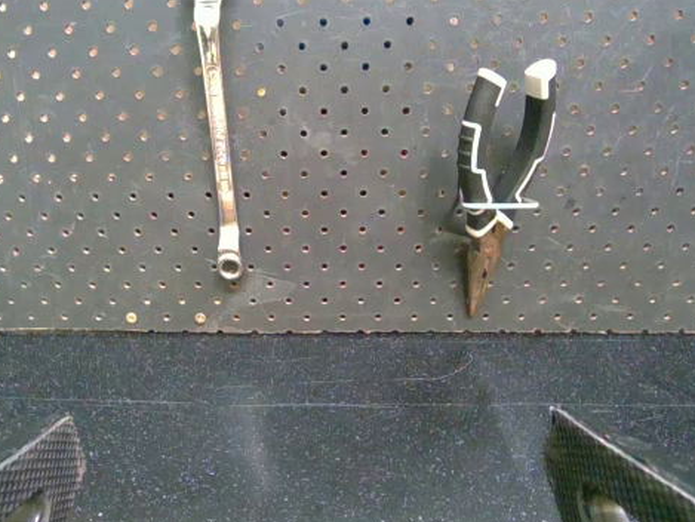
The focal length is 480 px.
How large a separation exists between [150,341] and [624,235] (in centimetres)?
34.5

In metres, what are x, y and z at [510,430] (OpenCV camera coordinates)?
(0.095, 0.099, 0.290)

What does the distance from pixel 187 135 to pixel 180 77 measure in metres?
0.036

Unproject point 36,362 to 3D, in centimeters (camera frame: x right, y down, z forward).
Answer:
(-22.1, 7.2, 32.0)

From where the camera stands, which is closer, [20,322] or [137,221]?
[137,221]

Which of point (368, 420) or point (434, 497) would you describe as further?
point (368, 420)

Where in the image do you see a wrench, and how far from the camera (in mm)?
(220,137), 301 mm

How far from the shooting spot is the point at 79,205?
317 millimetres

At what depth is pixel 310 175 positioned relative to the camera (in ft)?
1.049

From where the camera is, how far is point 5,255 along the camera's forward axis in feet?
1.071

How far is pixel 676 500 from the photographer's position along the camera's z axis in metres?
0.067

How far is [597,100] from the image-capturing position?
12.37 inches

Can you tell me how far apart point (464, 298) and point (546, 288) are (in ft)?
0.189

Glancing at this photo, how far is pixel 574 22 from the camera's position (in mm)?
297

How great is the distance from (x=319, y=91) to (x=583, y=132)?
0.558 feet

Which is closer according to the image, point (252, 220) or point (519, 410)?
point (519, 410)

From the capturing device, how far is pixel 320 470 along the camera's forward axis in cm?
25.9

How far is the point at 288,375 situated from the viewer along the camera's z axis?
32.2cm
